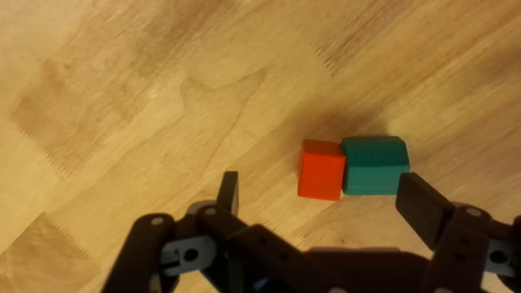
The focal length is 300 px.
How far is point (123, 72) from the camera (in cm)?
22.4
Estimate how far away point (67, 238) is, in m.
0.276
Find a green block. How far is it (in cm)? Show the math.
Position in the image: (377, 156)
Opposite edges: (345, 166), (409, 164)
Size in pixels = √((409 - 345)² + (166 - 164)²) = 64 px
Real size ≈ 3.8 cm
Depth = focal length · real size / size in pixels = 300 · 3.8 / 64 = 17.8 cm
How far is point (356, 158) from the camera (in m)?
0.190
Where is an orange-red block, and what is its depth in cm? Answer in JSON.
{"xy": [322, 157], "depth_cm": 19.1}
